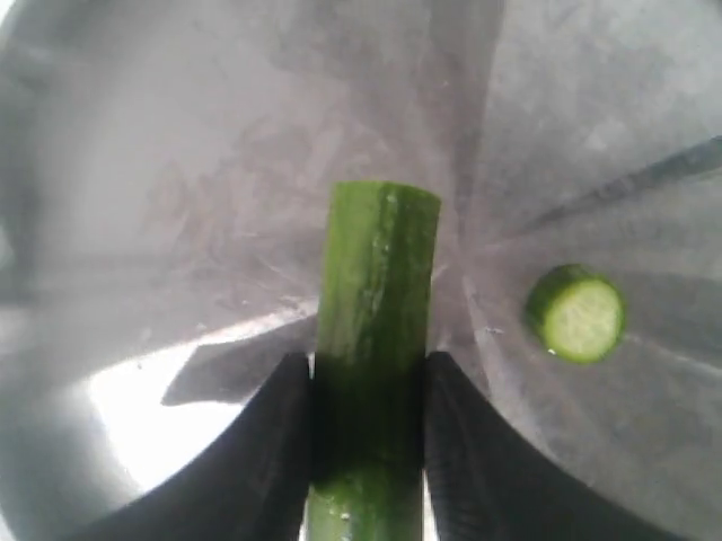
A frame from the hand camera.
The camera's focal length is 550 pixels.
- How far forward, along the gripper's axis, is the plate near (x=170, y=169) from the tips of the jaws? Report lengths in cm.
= 5.3
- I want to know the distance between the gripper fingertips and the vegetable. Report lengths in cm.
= 2.2
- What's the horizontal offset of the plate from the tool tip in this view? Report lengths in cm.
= left 5.4
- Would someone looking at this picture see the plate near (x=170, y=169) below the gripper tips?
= no
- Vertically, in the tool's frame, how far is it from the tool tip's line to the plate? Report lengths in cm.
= up 3.7
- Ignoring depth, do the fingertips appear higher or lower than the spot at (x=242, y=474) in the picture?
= higher
